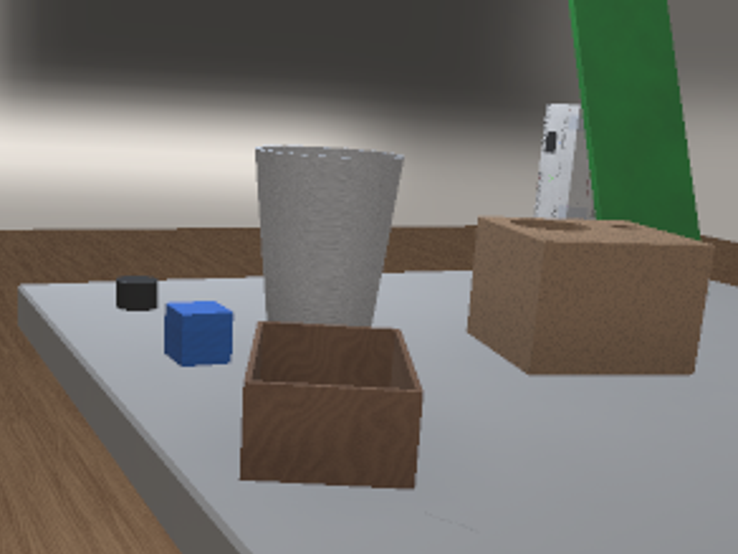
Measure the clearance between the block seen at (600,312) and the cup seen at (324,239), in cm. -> 6.2
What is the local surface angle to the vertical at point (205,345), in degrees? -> 0
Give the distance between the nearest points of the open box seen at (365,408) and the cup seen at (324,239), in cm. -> 7.2
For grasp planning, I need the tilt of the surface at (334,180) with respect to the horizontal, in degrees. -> 83
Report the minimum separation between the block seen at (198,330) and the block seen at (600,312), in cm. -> 14.9
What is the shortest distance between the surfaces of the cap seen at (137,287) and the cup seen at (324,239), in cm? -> 8.6
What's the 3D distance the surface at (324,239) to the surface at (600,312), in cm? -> 14.5
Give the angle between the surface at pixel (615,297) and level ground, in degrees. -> 90
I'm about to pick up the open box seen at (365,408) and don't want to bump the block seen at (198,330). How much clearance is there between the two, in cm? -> 5.7
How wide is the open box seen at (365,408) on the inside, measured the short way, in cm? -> 5.7
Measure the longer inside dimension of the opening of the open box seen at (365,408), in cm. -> 8.7
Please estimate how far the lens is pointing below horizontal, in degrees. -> 11
